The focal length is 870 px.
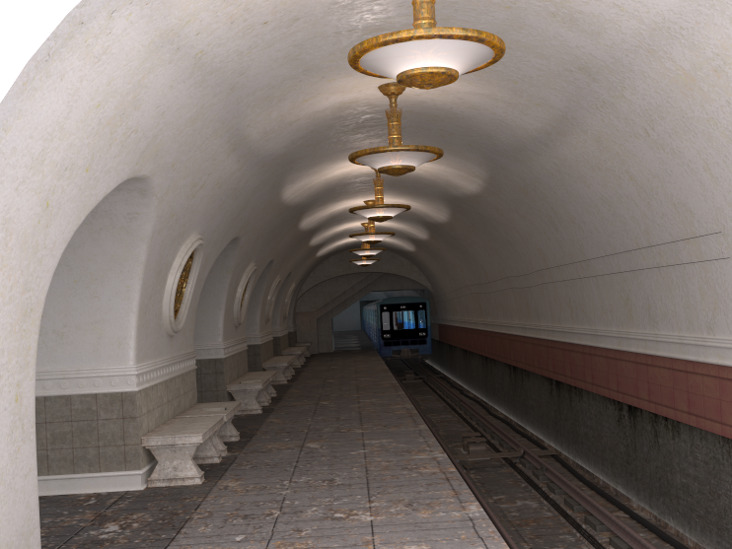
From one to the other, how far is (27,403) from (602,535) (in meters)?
6.60

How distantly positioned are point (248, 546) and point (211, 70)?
11.6ft

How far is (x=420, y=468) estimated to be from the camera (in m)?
8.89

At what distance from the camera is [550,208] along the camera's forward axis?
12.1 m

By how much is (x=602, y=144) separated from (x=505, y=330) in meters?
10.8

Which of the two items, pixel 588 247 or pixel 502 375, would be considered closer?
pixel 588 247

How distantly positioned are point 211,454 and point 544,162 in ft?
17.2

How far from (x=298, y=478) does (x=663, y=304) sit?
14.2 feet

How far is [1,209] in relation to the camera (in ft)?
16.2

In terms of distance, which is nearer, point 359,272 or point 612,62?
point 612,62

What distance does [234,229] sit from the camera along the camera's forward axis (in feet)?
41.1

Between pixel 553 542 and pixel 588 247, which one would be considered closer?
pixel 553 542

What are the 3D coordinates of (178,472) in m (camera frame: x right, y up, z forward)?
(-1.88, -1.99, 8.75)

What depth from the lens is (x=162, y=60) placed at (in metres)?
5.82

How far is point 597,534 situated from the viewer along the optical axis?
32.0ft

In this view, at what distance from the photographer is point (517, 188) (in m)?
12.6

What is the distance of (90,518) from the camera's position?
744 centimetres

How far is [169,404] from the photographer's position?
10.1m

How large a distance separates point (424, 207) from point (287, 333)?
1182 centimetres

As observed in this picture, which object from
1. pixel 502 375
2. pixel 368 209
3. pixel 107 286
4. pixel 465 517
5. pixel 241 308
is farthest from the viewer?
pixel 502 375

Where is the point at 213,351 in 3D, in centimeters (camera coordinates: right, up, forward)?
(-255, -129, 1465)

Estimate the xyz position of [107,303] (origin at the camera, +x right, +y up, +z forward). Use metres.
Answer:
(-2.54, -0.28, 8.64)

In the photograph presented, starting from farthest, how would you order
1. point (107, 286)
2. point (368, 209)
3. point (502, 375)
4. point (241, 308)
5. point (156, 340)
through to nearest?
point (502, 375) > point (241, 308) > point (368, 209) > point (156, 340) > point (107, 286)
